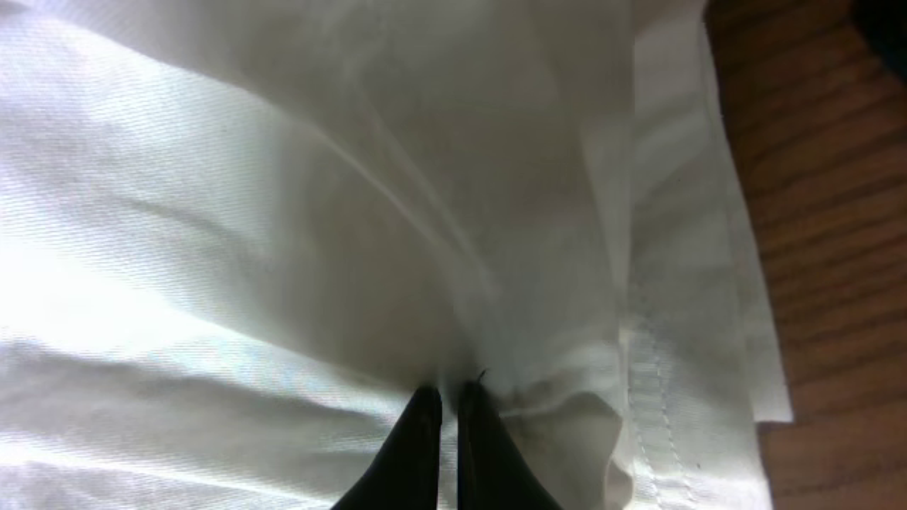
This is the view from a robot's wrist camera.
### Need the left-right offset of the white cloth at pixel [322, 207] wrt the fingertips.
left 2 cm

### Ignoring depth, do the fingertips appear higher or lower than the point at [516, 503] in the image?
higher

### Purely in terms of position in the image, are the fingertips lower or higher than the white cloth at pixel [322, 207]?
lower

